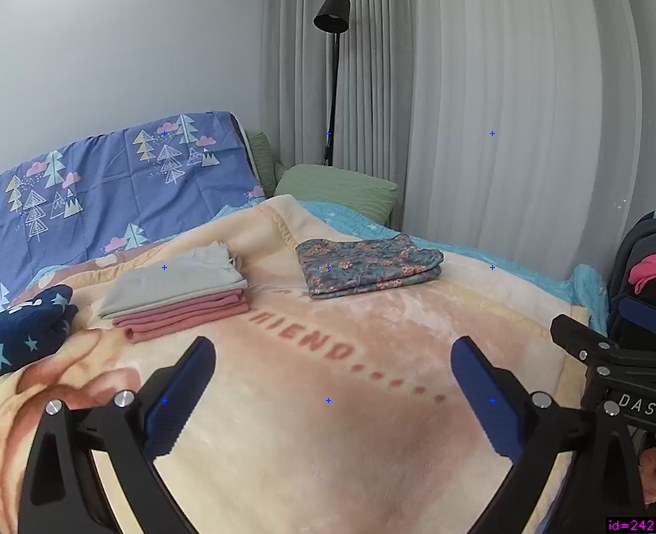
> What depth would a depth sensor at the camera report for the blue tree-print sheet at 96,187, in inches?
Around 29.8 inches
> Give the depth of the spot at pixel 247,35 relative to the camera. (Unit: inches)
Around 45.4 inches
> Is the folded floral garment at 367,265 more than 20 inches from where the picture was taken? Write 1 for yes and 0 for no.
0
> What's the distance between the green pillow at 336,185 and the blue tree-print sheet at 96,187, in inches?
Around 35.3 inches
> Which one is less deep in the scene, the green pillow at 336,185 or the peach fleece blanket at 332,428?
The peach fleece blanket
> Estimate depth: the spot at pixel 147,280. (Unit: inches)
Around 15.2 inches
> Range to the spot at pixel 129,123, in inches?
Around 36.8 inches
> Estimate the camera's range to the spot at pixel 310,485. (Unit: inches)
Around 7.2 inches
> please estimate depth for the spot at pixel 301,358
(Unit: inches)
Around 11.7 inches
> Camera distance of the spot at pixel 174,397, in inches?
Around 2.8 inches
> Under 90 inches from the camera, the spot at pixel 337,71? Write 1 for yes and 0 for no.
1
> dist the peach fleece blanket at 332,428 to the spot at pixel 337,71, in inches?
Around 48.7 inches
